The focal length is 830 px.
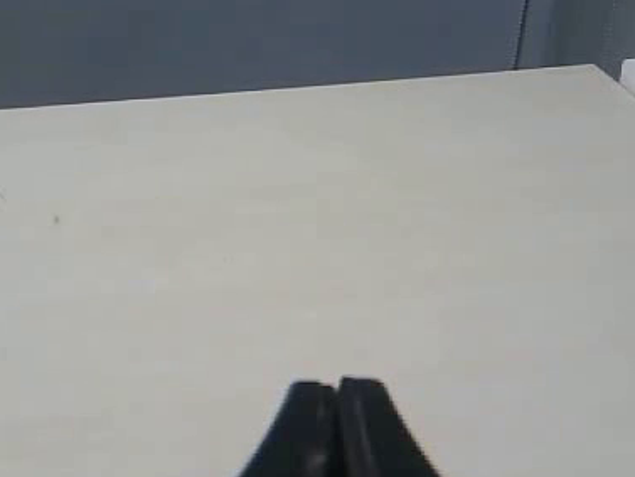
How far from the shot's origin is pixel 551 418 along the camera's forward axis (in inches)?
14.85

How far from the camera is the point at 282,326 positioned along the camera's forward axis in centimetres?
43.5

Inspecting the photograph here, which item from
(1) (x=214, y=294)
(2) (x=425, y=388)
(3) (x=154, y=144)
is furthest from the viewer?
(3) (x=154, y=144)

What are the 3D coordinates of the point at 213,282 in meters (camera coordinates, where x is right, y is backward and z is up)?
(-0.058, -0.467, -0.024)

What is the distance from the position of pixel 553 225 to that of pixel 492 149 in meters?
0.103

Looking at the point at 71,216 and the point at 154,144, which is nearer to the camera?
the point at 71,216

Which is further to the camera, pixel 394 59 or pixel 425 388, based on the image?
pixel 394 59

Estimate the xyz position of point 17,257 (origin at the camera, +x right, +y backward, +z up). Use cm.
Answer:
(-17.4, -49.0, -1.1)

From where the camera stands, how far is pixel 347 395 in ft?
0.361

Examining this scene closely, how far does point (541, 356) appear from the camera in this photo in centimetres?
41.2

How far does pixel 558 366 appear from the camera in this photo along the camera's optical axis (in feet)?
1.329

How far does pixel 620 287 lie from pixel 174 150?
31.8 centimetres

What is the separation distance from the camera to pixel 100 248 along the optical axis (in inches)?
19.53

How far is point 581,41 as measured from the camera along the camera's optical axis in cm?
101.6

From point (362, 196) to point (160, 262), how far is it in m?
0.139

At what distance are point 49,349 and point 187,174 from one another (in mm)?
183

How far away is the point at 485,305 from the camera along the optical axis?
44.6cm

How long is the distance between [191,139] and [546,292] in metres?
0.289

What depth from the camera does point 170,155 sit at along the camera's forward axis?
59.0cm

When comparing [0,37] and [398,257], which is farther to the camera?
[0,37]

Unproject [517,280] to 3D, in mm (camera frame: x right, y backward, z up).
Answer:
(113, -463, -24)

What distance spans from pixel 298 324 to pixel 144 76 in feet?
1.901

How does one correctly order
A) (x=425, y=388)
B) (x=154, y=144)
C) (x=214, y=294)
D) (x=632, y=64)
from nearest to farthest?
(x=425, y=388) < (x=214, y=294) < (x=154, y=144) < (x=632, y=64)
